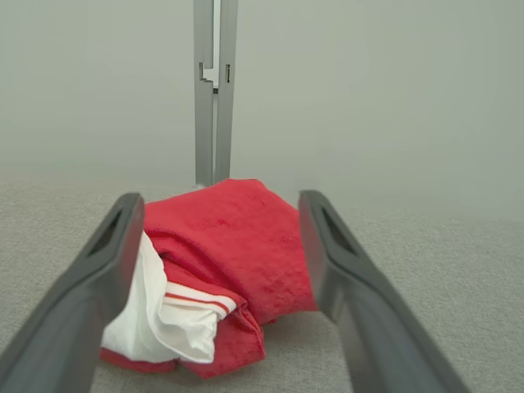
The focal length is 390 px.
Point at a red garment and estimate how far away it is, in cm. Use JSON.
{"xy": [223, 230], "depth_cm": 26.8}
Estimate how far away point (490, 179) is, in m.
0.743
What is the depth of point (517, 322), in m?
0.311
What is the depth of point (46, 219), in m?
0.446
